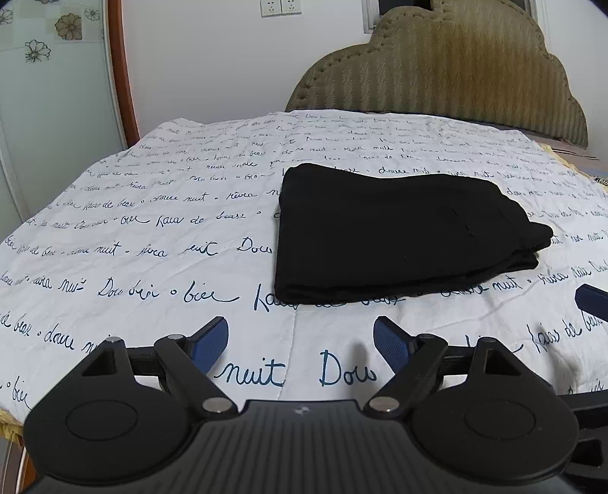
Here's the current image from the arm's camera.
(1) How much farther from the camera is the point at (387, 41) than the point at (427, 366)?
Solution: The gap is 34.6 inches.
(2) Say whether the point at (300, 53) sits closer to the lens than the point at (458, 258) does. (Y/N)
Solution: N
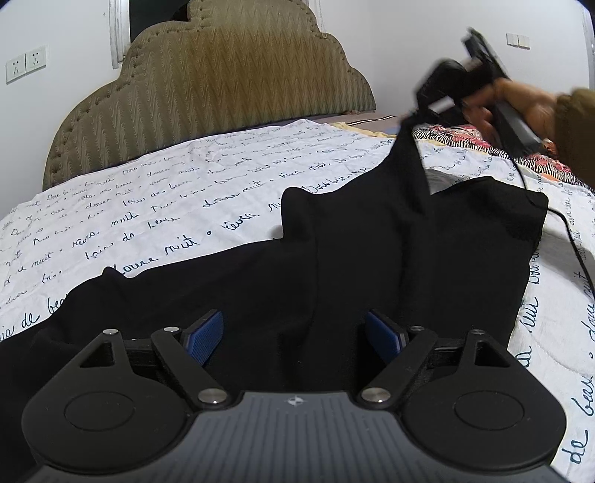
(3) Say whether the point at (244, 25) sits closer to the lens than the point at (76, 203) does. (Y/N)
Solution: N
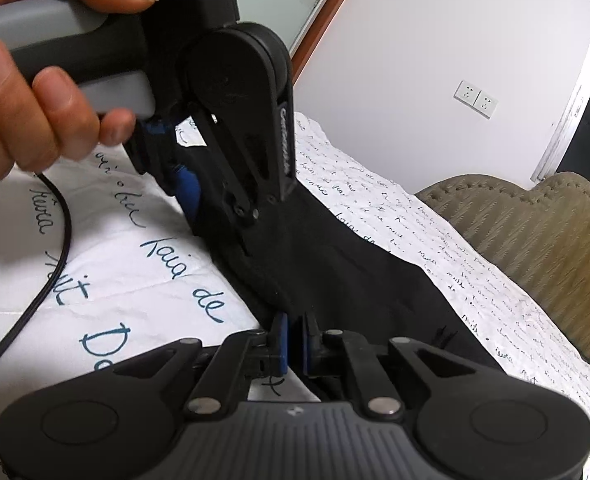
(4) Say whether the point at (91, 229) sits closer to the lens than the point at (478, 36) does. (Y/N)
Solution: Y
